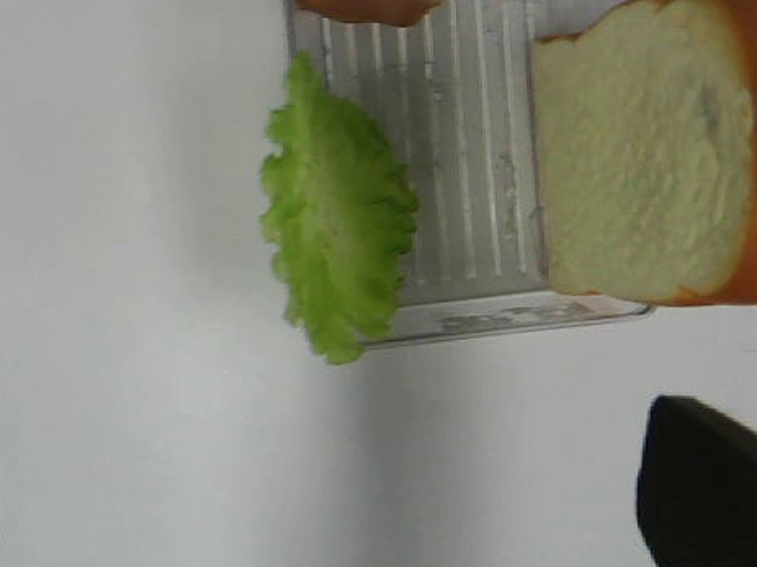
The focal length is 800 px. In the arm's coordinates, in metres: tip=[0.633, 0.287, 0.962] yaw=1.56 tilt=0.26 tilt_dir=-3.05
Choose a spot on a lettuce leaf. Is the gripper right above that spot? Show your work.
Lettuce leaf: at (339, 221)
Spot straight below the gripper: (318, 287)
Error right in the image ≈ 0.008 m
Error up in the image ≈ 0.021 m
Image right, in the arm's axes = (cos(yaw), sin(yaw)) = (cos(1.56), sin(1.56)) = (0.011, 1.000)
Image up, in the arm's axes = (-sin(yaw), cos(yaw)) = (-1.000, 0.011)
Move = error right × image right + error up × image up = 0.008 × (0.011, 1.000) + 0.021 × (-1.000, 0.011) = (-0.021, 0.008) m
Goal = tip + move = (0.633, 0.287) + (-0.021, 0.008) = (0.612, 0.295) m
Distance to move = √((-0.021)² + 0.008²) = 0.022 m
Lined up (within 0.02 m)? 0.022 ≥ 0.02, so no
